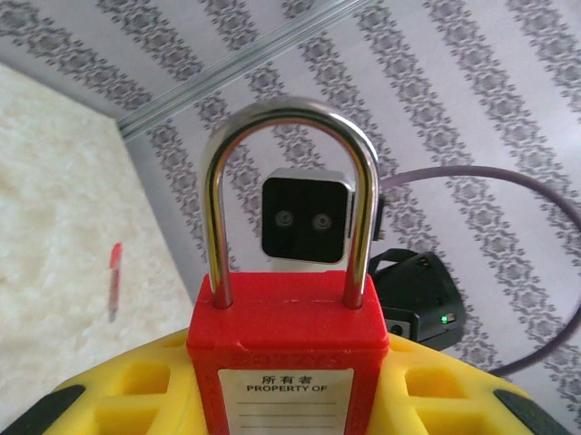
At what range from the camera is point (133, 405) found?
57 millimetres

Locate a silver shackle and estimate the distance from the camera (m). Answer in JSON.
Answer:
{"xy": [290, 111], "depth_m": 0.056}

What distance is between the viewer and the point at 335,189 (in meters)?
0.166

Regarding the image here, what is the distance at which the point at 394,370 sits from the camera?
0.068 meters

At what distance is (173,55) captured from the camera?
2.303ft

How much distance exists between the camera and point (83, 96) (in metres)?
0.687

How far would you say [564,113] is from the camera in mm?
685

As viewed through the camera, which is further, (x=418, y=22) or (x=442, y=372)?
(x=418, y=22)

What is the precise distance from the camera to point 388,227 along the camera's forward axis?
73.9cm

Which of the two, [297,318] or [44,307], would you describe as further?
[44,307]

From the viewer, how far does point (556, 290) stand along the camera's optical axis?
681 mm

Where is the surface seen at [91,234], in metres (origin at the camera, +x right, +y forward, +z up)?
(-0.297, 0.545, -0.021)

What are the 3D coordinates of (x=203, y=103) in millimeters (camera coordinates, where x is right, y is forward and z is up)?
(-185, 819, 269)

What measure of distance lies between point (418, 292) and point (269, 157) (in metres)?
0.594

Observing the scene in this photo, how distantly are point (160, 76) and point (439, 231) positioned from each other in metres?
0.660

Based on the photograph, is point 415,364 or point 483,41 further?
point 483,41

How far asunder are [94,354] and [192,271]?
364mm
